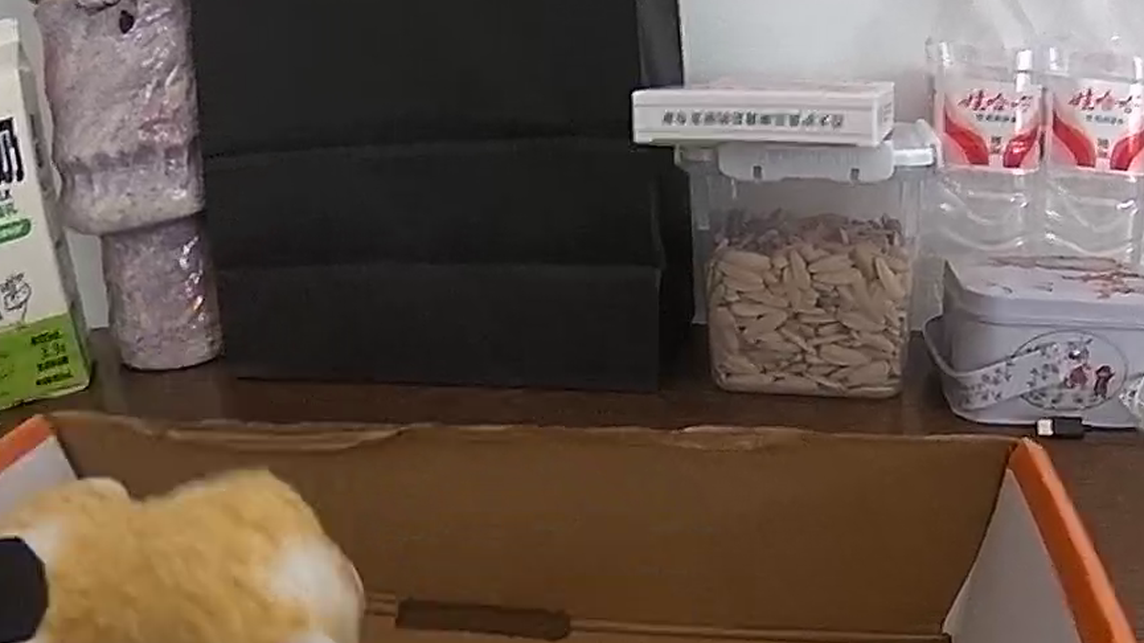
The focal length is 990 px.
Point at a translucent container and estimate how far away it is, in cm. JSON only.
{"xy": [811, 233], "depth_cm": 43.5}
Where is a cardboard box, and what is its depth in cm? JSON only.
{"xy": [751, 561], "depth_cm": 28.6}
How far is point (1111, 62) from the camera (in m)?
0.425
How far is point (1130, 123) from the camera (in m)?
0.427
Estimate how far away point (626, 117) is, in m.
0.434
